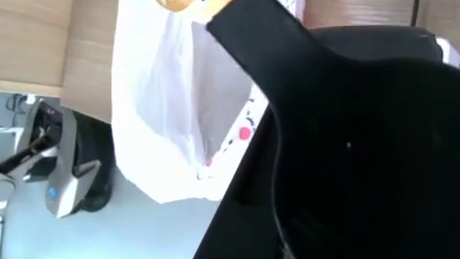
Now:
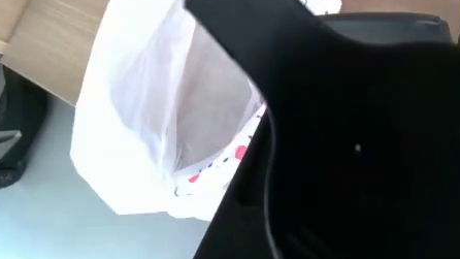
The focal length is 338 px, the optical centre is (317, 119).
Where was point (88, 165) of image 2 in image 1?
[132, 170]
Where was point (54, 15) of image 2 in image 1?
[88, 55]
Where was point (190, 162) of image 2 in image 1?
[216, 153]
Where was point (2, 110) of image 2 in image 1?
[80, 146]
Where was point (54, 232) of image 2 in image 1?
[145, 240]
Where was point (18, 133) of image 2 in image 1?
[97, 162]
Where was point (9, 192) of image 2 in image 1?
[104, 213]
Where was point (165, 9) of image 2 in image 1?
[163, 24]
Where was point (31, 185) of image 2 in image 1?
[118, 204]
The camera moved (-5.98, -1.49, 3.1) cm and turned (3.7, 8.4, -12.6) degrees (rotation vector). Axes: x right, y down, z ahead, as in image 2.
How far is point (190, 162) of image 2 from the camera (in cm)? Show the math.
In image 1: (216, 153)
Lens distortion: small
Without the rotation = (216, 153) rotated by (-3.7, -8.4, 12.6) degrees = (151, 148)
Parallax in x = 151 − 190 = -39 px
Pixels from centre = 151 − 317 = -166 px
Depth = (focal length × move right − pixels from centre × move ahead) ÷ parallax = (338 × (-5.98) − (-166) × 3.1) ÷ (-39) = (-2021.24 − (-514.6)) ÷ (-39) = -1506.64 ÷ (-39) = 38.6 cm
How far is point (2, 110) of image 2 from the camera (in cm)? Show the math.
In image 1: (80, 146)
Lens distortion: too large to triangulate
Depth ≈ 138.2 cm
